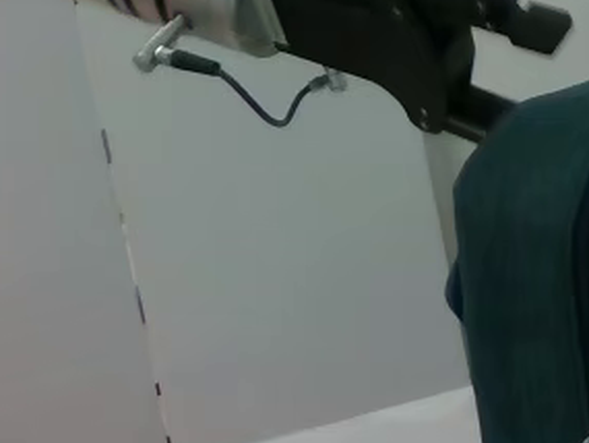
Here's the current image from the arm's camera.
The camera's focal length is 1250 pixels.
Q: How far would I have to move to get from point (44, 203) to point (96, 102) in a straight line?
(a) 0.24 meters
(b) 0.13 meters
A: b
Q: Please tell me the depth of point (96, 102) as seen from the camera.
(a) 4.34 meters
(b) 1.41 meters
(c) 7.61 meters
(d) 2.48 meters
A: b
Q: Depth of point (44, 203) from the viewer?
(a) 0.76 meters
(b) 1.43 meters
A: b
